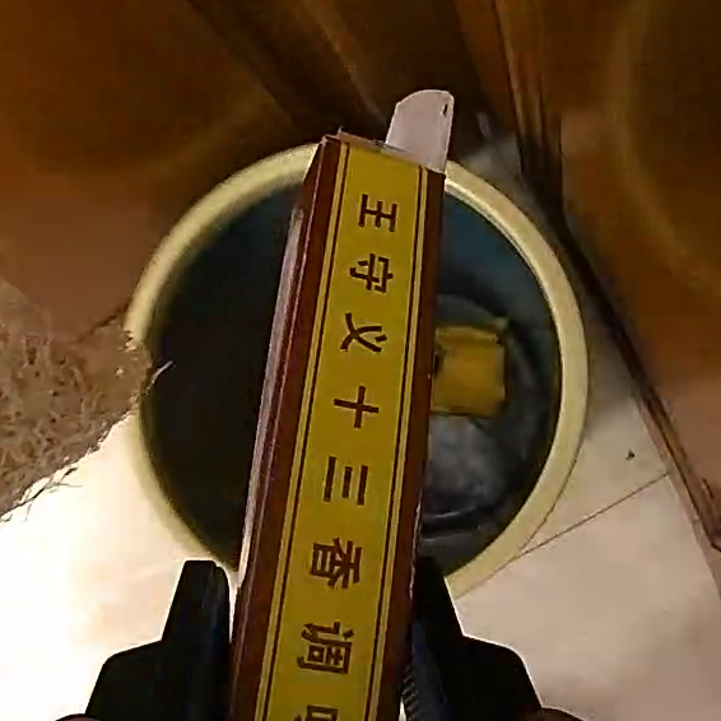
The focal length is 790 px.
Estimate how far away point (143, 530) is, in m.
0.70
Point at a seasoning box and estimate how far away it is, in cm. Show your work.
Location: (336, 517)
Endpoints: (246, 515), (415, 537)
Span in the image = √((415 − 246)² + (537 − 515)²) = 170 px
Real span ≈ 2.3 cm
Distance from the camera = focal length × real span ÷ span in the image = 790 × 2.3 ÷ 170 = 10.7 cm
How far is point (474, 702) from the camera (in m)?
0.09
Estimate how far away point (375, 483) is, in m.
0.11
